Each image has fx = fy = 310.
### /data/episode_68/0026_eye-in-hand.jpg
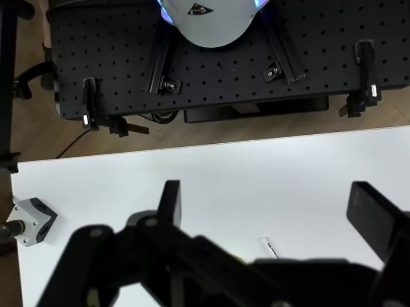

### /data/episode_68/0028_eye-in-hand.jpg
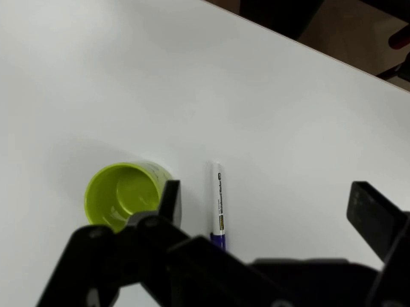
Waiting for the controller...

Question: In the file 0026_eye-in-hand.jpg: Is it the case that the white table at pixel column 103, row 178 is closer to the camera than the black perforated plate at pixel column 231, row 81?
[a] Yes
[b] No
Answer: [b]

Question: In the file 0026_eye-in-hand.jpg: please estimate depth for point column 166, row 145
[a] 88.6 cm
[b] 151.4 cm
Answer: [b]

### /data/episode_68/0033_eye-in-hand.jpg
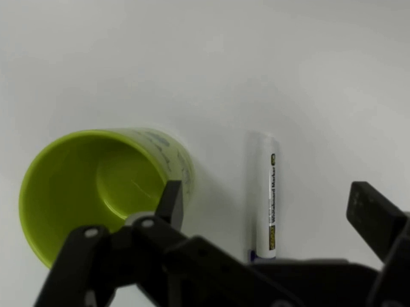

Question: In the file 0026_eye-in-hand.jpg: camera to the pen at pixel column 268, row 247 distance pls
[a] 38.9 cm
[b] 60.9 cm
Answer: [b]

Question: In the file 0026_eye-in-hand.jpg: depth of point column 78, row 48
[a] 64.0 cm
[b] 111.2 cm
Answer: [a]

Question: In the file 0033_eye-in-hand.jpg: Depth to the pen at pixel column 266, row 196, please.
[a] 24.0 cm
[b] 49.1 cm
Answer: [a]

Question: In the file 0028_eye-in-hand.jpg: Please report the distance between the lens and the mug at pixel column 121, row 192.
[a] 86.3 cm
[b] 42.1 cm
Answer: [b]

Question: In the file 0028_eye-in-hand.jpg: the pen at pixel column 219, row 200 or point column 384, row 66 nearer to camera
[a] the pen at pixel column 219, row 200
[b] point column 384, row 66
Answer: [a]

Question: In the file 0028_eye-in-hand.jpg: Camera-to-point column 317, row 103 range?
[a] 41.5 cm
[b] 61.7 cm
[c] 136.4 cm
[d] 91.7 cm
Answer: [a]

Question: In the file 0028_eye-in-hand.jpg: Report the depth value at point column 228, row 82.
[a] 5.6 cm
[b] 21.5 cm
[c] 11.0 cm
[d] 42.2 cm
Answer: [d]

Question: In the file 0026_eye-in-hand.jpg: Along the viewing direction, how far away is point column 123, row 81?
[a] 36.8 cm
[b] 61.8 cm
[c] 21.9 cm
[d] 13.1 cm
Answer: [b]

